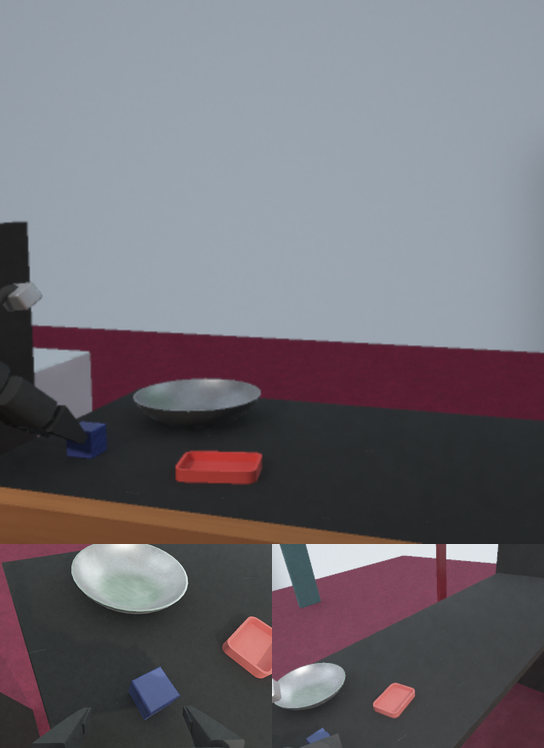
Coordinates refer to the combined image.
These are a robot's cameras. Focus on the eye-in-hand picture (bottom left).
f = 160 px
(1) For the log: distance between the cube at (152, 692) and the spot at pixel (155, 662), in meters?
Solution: The distance is about 0.066m.
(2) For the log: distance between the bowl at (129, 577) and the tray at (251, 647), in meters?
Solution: The distance is about 0.236m.
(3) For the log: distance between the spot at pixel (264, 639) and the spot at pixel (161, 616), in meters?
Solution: The distance is about 0.171m.
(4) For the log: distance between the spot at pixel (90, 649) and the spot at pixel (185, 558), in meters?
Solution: The distance is about 0.313m.
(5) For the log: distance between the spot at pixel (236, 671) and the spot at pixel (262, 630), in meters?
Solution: The distance is about 0.106m.
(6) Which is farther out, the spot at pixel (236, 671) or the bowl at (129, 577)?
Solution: My answer is the bowl at (129, 577).
